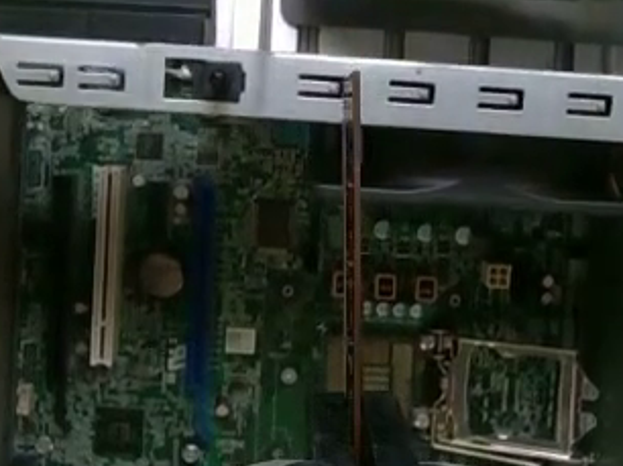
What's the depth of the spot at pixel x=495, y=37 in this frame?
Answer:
Approx. 36.3 centimeters.
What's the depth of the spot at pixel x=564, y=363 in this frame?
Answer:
Approx. 34.9 centimeters.
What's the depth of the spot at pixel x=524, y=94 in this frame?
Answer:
Approx. 19.6 centimeters.
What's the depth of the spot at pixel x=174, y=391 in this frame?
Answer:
Approx. 36.5 centimeters.
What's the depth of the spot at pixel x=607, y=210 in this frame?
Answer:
Approx. 21.6 centimeters.
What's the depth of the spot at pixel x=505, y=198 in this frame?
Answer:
Approx. 21.4 centimeters.
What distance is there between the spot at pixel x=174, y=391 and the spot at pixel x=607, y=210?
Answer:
Approx. 21.9 centimeters.
